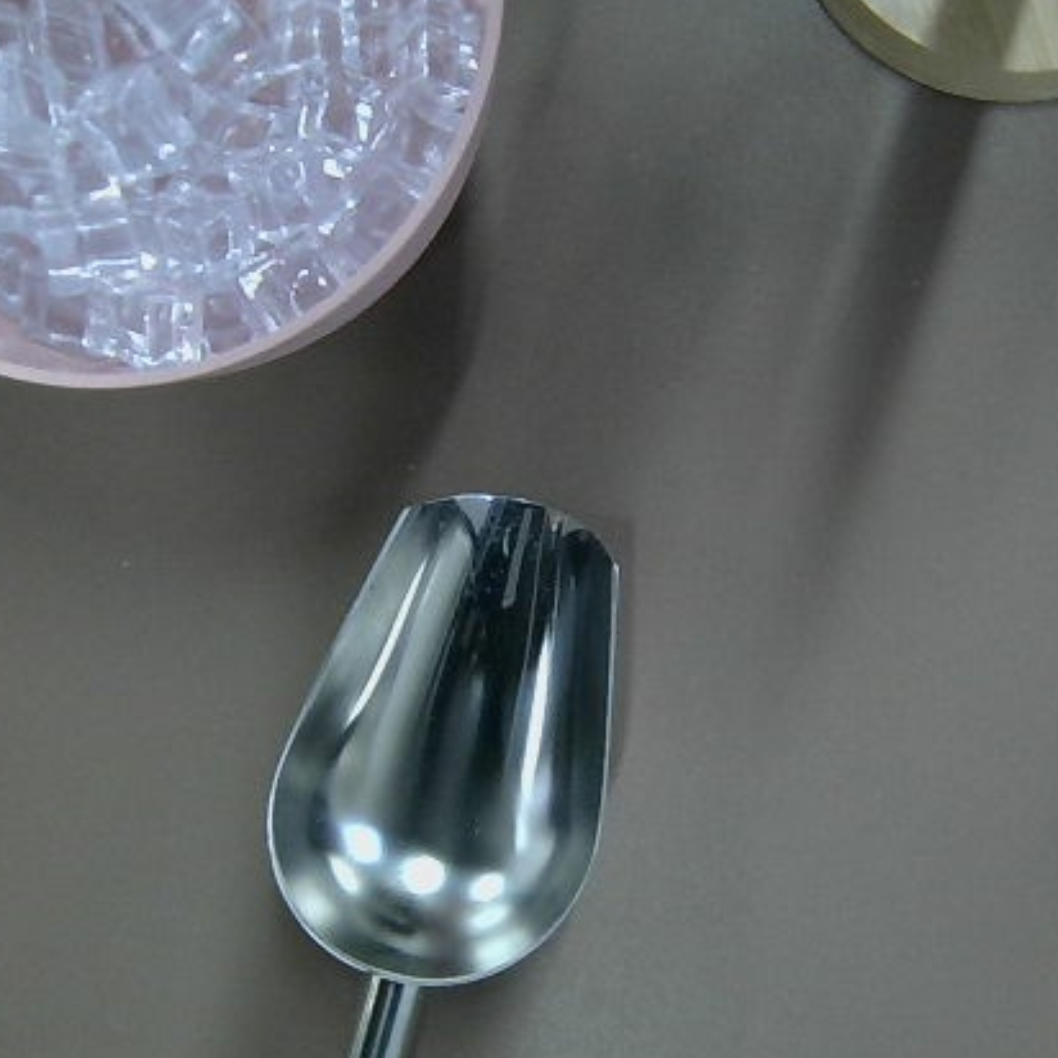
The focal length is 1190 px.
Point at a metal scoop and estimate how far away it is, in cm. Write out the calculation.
Pixel: (437, 784)
Edges: (270, 832), (584, 879)
Span in the image = sqrt((584 - 270)^2 + (879 - 832)^2) = 317 px
Physical span ≈ 9.5 cm
Depth = focal length * physical span / span in the image = 1190 * 9.5 / 317 = 35.7 cm
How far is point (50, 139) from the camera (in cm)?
32.5
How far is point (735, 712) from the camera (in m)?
0.387
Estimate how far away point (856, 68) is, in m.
0.381
